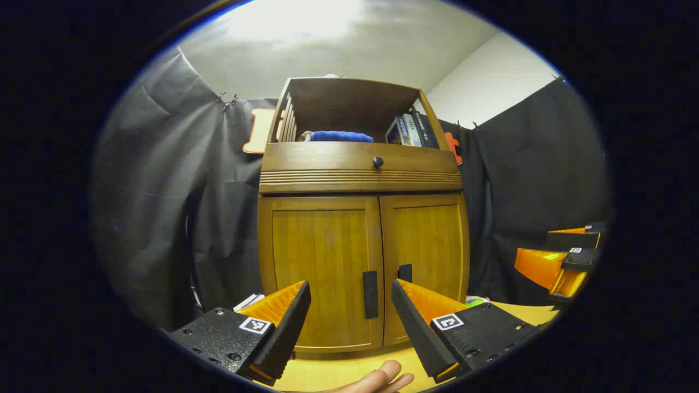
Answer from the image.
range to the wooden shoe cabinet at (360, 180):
390 mm.
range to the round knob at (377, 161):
389 mm.
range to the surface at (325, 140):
433 mm.
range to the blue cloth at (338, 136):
443 mm.
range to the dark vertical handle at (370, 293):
319 mm.
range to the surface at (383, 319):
323 mm.
